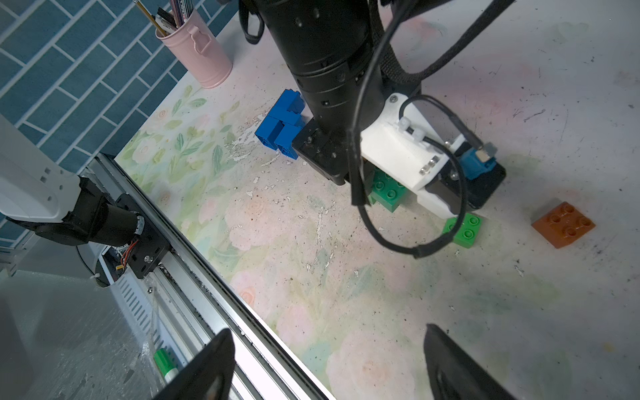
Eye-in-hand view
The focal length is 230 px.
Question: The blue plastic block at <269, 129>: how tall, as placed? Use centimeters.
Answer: 3.1

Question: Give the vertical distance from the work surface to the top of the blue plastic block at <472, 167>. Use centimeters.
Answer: 15.7

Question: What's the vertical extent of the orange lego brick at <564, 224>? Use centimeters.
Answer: 2.1

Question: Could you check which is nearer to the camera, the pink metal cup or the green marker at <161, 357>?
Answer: green marker

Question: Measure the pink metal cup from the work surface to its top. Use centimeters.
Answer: 10.5

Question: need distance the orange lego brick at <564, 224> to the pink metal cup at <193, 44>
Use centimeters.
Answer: 63.8

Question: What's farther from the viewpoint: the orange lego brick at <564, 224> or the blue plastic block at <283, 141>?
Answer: blue plastic block

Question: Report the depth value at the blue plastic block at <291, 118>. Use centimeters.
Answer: 37.3

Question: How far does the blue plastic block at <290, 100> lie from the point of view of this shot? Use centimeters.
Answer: 38.5

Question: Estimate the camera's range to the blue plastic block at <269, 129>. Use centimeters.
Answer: 37.7

